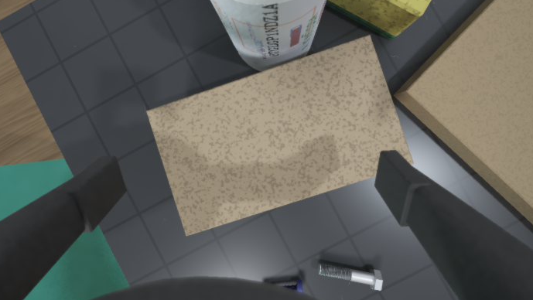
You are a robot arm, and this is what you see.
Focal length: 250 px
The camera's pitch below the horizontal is 85 deg.
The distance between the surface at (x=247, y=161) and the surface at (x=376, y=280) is 130 mm.
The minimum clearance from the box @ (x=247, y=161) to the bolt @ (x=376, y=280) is 62 mm.
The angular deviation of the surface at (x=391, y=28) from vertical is 0 deg.
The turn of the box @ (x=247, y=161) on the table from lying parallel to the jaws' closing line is 17 deg.
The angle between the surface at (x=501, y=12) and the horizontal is 0 deg.
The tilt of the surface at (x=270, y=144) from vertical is 90 deg.
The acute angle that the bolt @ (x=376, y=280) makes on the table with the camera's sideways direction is 10 deg.
